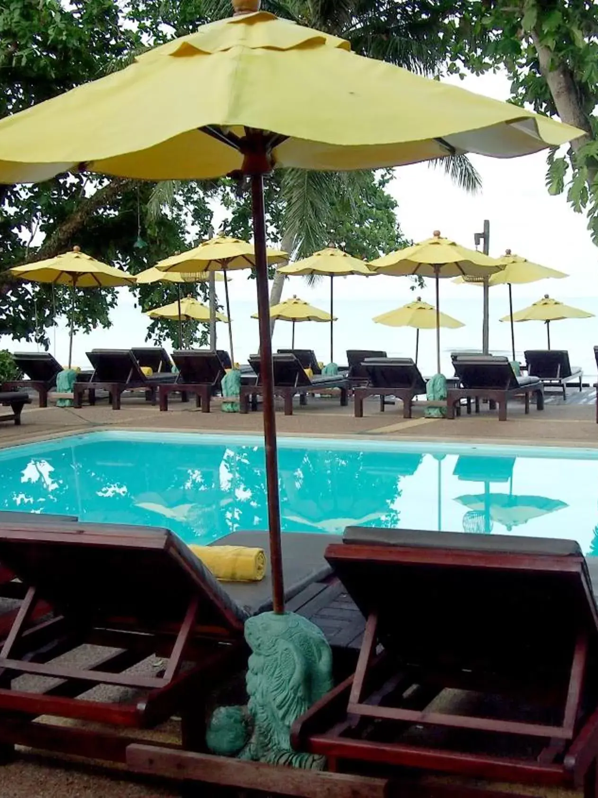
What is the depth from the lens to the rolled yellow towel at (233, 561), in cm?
335.0
